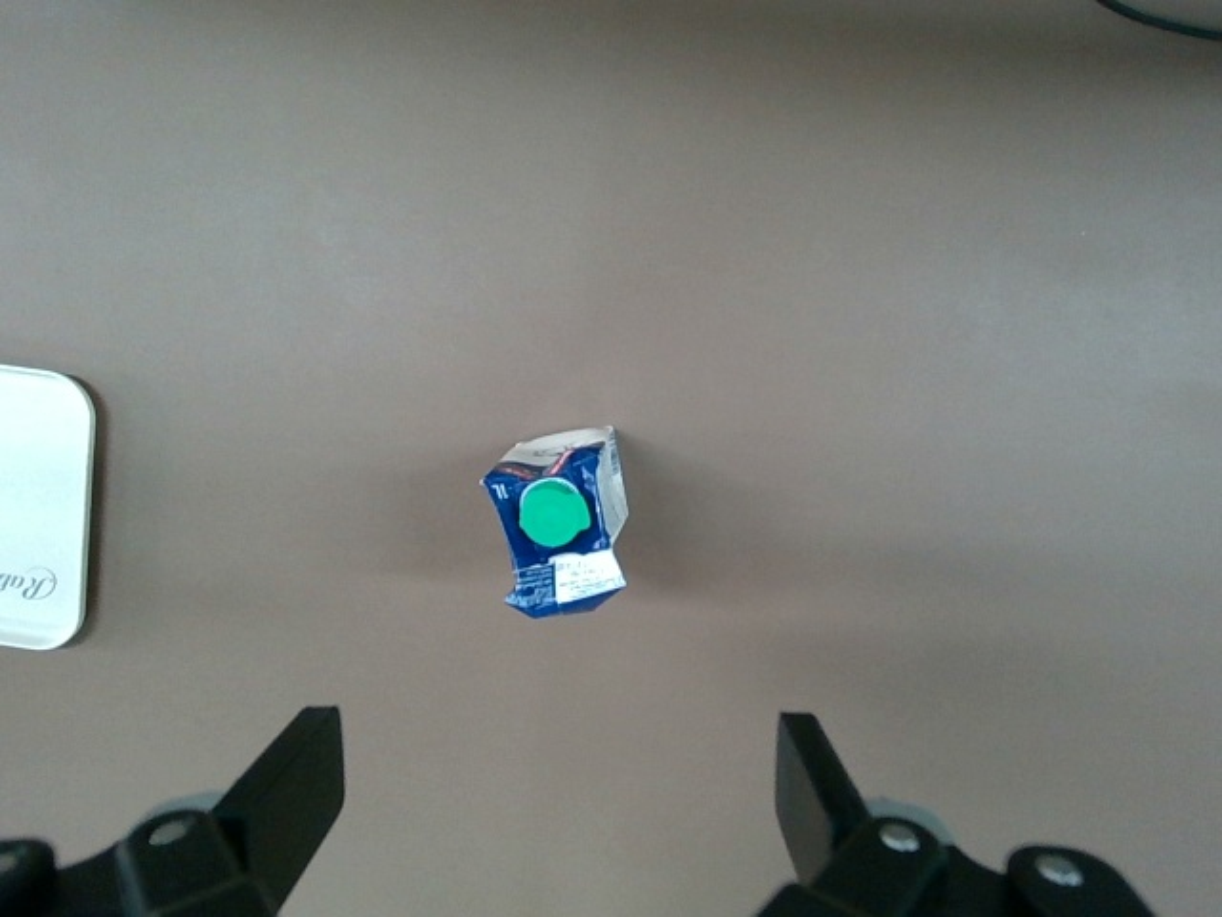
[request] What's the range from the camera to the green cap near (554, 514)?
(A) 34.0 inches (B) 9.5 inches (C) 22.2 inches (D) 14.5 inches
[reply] (D)
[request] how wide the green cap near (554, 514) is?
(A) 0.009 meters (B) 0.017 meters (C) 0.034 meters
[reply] (C)
